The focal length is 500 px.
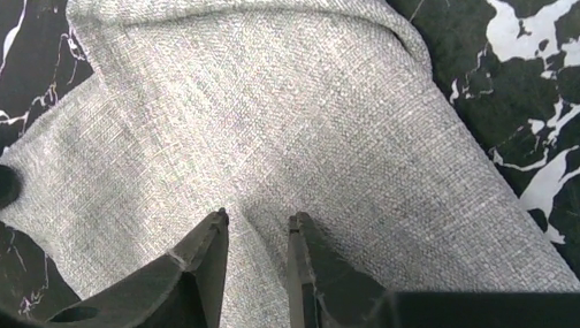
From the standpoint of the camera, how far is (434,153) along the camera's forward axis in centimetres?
12.6

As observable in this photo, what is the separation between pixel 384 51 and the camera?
0.129 m

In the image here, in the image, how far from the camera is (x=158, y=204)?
17.9 centimetres

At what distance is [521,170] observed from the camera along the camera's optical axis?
12.0cm

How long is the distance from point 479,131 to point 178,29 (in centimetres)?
9.8

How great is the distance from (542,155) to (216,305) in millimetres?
89

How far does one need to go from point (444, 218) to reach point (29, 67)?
0.701 ft

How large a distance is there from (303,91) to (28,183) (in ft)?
0.378

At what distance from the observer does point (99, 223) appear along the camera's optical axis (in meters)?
0.187

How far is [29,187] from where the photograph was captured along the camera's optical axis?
18.6 centimetres

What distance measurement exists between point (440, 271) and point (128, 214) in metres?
0.114

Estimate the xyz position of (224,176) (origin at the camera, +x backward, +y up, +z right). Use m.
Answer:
(-0.162, -0.004, -0.021)

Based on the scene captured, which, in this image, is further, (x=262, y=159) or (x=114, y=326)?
(x=262, y=159)

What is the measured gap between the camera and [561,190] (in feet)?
0.379

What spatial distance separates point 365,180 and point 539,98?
4.7cm

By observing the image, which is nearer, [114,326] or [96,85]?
[114,326]

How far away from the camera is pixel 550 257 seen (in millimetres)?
115

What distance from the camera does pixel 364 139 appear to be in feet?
0.443

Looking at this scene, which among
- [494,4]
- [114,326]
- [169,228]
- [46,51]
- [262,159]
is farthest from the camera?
[46,51]

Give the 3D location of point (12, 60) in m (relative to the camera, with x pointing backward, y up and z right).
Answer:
(-0.252, 0.053, -0.143)

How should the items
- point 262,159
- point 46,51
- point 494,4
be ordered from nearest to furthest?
point 494,4
point 262,159
point 46,51

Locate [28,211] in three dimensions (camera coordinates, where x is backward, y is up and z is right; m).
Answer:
(-0.189, -0.018, -0.101)

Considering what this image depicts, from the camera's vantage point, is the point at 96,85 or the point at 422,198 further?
the point at 96,85
